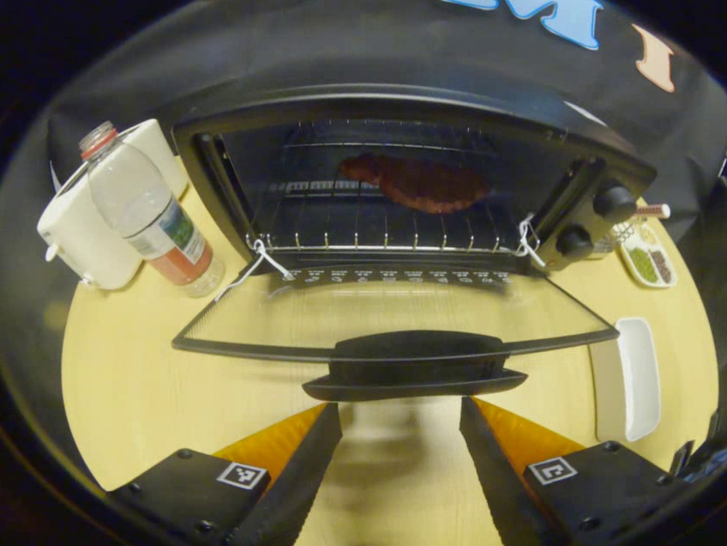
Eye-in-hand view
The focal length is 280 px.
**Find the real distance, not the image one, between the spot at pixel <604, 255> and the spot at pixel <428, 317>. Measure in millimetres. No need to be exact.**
About 298mm.

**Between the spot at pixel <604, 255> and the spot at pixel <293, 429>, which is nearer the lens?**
The spot at pixel <293, 429>.

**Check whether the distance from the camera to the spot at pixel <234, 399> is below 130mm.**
No

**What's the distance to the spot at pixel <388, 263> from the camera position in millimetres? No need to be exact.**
Around 239mm.

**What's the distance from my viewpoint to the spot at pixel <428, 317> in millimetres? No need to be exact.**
Approximately 237mm.

